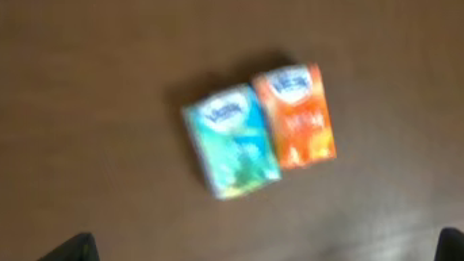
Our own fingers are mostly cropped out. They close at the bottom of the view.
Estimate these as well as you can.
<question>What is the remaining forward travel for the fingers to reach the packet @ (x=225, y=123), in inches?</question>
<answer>About 8.4 inches, forward only.</answer>
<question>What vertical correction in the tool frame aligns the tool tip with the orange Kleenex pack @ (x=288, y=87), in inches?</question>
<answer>You'd move 2.7 inches down.</answer>
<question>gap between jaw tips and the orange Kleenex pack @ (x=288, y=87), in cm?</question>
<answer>25.1 centimetres from the fingertips.</answer>
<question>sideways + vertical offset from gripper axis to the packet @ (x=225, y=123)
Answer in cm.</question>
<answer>Move 3.3 centimetres to the left and 8.7 centimetres down.</answer>
